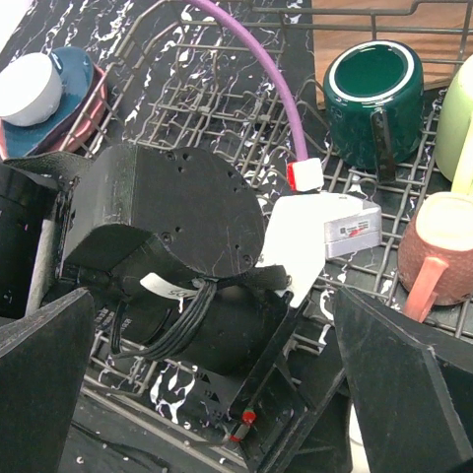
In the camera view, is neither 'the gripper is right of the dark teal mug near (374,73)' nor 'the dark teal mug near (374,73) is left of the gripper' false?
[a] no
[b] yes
a
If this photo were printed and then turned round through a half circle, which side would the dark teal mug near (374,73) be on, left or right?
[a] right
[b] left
b
